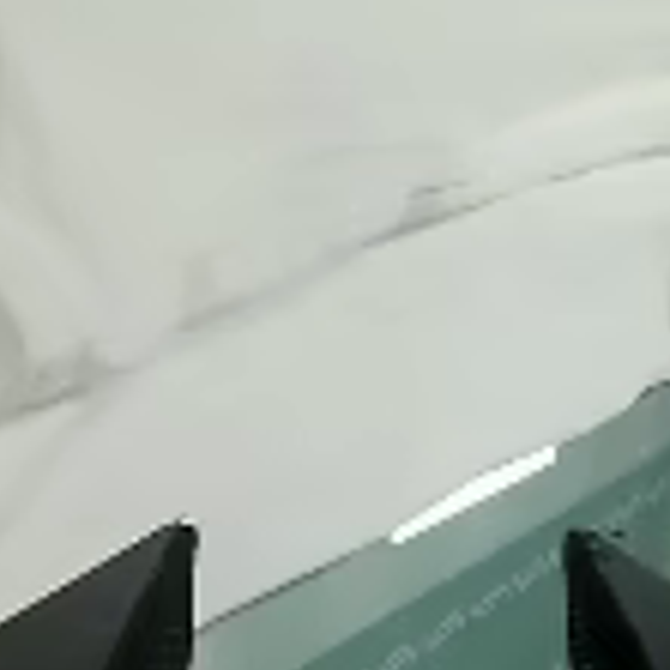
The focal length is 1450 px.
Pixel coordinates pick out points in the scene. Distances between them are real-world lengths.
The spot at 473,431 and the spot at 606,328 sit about 4in from each other.
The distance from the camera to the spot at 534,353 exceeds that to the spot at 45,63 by 9in.
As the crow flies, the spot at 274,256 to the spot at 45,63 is 3in.
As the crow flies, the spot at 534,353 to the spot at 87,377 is 9in.
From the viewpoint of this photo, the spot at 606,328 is 21in away.
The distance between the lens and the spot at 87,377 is 11in.
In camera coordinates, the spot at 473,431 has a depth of 18in.
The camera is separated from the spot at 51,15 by 10in.
